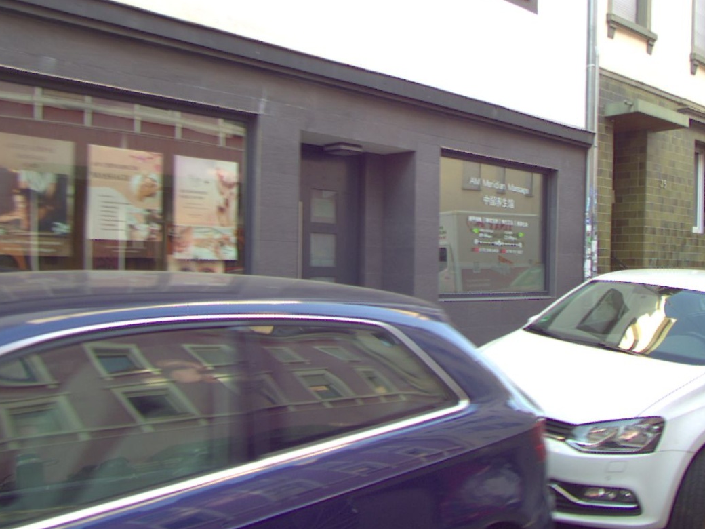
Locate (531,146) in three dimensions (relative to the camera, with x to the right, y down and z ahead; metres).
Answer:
(2.26, -1.44, 8.54)

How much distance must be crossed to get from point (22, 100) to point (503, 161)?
5.49 m

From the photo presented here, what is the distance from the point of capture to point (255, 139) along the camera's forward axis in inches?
239

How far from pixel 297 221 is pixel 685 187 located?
8.03m

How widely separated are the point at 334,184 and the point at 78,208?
113 inches

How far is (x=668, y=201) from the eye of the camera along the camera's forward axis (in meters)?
11.0

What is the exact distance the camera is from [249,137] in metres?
6.03

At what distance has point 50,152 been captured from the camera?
5.01m

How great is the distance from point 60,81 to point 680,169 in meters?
9.78

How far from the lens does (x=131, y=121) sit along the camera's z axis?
555 centimetres

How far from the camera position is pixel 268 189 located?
6.03 metres

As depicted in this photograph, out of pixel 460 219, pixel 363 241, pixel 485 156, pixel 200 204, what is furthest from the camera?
pixel 460 219

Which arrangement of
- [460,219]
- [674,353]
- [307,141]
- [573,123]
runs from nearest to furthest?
[674,353] < [307,141] < [573,123] < [460,219]

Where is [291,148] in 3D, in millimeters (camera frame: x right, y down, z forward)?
(-561, -1025, 6176)

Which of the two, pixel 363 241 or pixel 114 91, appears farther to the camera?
pixel 363 241

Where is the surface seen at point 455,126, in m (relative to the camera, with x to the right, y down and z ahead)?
(1.16, -1.50, 7.62)

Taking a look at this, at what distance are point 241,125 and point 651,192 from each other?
7.26 metres

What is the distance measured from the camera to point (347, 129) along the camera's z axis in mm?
6604

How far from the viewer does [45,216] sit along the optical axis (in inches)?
195

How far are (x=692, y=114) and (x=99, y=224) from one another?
394 inches

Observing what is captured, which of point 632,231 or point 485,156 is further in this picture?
point 632,231

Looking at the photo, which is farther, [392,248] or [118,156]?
[392,248]

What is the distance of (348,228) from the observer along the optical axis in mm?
7427
